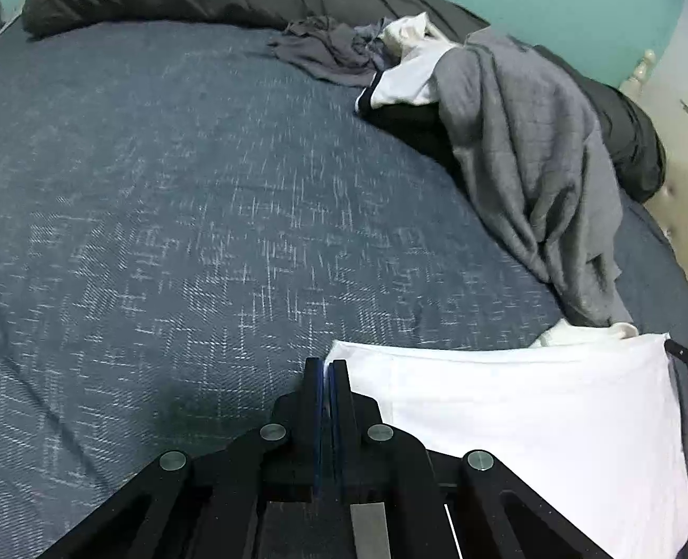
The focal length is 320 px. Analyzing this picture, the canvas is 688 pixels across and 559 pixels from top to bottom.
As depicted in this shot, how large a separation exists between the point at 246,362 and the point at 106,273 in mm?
81

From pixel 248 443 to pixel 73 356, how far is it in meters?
0.093

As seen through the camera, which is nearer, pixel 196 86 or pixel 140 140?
pixel 140 140

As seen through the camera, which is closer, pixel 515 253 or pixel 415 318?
pixel 415 318

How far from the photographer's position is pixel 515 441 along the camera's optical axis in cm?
13.8

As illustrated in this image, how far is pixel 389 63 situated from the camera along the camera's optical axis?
39.4 cm

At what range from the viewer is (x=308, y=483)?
0.062m

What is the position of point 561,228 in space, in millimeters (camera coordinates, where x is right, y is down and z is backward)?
(192, -44, -234)

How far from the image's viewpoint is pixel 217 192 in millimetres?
176

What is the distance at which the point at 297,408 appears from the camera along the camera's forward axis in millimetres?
89

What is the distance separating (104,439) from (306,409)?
0.082 metres

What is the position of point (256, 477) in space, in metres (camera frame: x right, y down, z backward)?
(-0.019, 0.044, -0.059)

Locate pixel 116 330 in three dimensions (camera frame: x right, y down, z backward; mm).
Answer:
(-97, 22, -111)

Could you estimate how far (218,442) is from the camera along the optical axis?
0.342 ft

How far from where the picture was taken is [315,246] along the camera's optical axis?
17.9cm

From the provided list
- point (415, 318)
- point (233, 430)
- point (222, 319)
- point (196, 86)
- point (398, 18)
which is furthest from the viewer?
point (398, 18)

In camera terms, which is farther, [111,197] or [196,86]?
[196,86]

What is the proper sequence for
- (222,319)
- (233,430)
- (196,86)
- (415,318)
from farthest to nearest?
(196,86), (415,318), (222,319), (233,430)

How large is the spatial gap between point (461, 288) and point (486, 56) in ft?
0.768

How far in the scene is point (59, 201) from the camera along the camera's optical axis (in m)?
0.130

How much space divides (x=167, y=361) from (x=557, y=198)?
11.86 inches

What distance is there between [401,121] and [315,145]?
0.105m

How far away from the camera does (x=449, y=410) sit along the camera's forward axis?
143 mm
